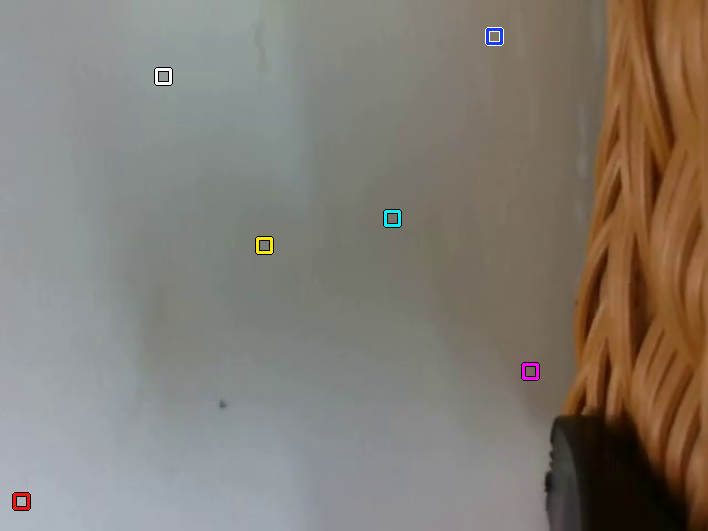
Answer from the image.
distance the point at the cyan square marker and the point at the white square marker It comes to 46mm.
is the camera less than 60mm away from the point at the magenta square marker no
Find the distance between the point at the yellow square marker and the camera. Approximately 121mm.
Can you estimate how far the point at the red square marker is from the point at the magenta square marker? That's roughly 99mm.
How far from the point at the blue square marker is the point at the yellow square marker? Around 56mm, point to point.
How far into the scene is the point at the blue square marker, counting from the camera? Approximately 123mm.
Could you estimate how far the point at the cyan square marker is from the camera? I'd estimate 126mm.
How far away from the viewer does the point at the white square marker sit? I'd estimate 111mm.
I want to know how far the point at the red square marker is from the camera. The point at the red square marker sits about 120mm away.
